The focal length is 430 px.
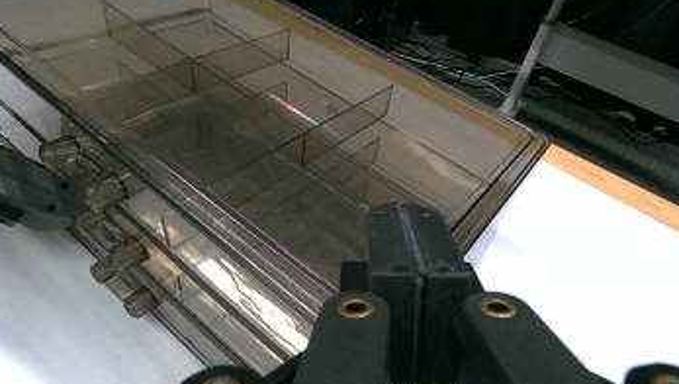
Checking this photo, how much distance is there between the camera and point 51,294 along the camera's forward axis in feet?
0.68

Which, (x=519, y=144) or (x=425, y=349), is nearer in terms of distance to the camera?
(x=425, y=349)

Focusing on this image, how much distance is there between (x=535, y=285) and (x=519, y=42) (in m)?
1.86

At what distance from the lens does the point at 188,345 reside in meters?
0.19

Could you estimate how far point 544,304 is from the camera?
0.785 feet

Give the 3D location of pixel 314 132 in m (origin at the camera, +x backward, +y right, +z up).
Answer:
(-0.195, -0.011, 0.027)

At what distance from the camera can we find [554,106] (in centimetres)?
184.3

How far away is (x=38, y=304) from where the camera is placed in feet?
0.66

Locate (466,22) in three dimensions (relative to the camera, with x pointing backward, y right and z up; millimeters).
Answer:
(-1904, 571, 759)

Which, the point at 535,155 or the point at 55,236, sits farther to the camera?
the point at 55,236

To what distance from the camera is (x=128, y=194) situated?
145mm

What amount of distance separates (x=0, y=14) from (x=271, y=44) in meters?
0.12

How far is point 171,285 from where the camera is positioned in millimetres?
167

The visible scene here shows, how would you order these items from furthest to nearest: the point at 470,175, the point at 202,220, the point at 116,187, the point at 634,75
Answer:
1. the point at 634,75
2. the point at 470,175
3. the point at 116,187
4. the point at 202,220

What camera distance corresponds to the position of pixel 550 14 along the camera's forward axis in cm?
141.1

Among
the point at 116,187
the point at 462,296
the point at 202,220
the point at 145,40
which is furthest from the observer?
the point at 145,40

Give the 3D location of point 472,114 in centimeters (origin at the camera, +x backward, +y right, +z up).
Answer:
(-19.2, 6.1, 3.5)

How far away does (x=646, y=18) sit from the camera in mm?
1549

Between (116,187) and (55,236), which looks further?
(55,236)

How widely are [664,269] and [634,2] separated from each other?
1.71 meters

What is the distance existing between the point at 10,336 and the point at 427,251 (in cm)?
20.0

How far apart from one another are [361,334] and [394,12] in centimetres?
179.9

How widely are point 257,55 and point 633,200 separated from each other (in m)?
0.33
